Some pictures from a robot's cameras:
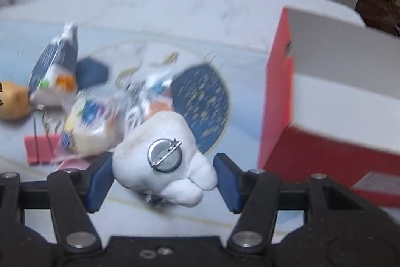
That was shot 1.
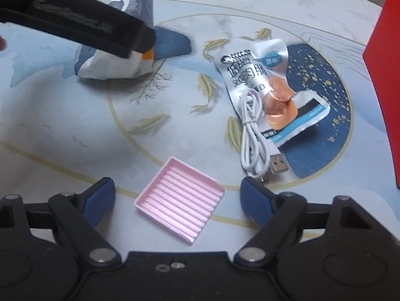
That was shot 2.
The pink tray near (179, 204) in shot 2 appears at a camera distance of 15.4 cm.
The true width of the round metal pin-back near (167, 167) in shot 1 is 1.7 cm.
